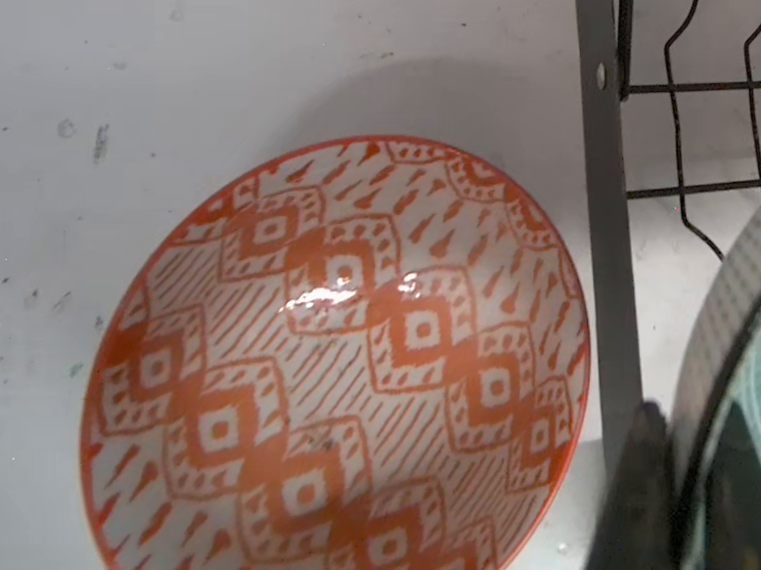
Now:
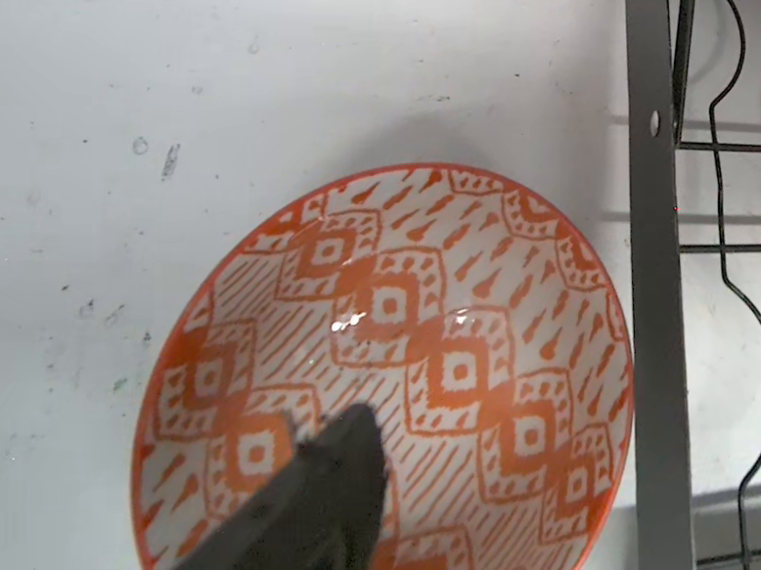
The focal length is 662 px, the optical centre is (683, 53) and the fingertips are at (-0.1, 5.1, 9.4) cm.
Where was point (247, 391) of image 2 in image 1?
[202, 372]
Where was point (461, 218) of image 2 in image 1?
[407, 185]
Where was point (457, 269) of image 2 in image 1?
[410, 232]
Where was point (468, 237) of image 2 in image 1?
[417, 201]
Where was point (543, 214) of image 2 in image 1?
[489, 178]
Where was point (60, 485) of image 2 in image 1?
[27, 471]
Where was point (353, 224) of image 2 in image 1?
[293, 201]
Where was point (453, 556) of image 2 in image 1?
[425, 506]
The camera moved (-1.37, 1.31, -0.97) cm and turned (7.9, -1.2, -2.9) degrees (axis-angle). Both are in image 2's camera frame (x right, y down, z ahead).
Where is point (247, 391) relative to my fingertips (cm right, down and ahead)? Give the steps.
Same point in image 1: (202, 372)
Lens distortion: small
Without the rotation = (202, 372) rotated by (-7.9, 1.2, 2.9) degrees = (168, 460)
Disparity in x = 168 - 247 = -79 px
Pixels from centre = 168 - 683 = -515 px
Depth = (focal length * move right - pixels from centre * move ahead) / disparity = (662 * (-1.37) - (-515) * (-0.97)) / (-79) = (-906.94 - 499.55) / (-79) = -1406.49 / (-79) = 17.8 cm
Right of the camera ≈ -11.8 cm
Down from the camera ≈ 8.5 cm
Offset = (right, down, depth) - fingertips = (-11.8, 8.5, 17.8) - (-0.1, 5.1, 9.4) = (-11.7, 3.4, 8.4) cm
Between the fingers? no
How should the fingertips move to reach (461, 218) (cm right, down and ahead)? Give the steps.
Same point in image 1: (407, 185)
Lens distortion: small
Without the rotation = (407, 185) rotated by (-7.9, 1.2, 2.9) degrees = (405, 267)
Disparity in x = 405 - 461 = -56 px
Pixels from centre = 405 - 683 = -278 px
Depth = (focal length * move right - pixels from centre * move ahead) / disparity = (662 * (-1.37) - (-278) * (-0.97)) / (-56) = (-906.94 - 269.66) / (-56) = -1176.6 / (-56) = 21.0 cm
Right of the camera ≈ -7.1 cm
Down from the camera ≈ 4.9 cm
Offset = (right, down, depth) - fingertips = (-7.1, 4.9, 21.0) - (-0.1, 5.1, 9.4) = (-7.0, -0.2, 11.6) cm
Between the fingers? no
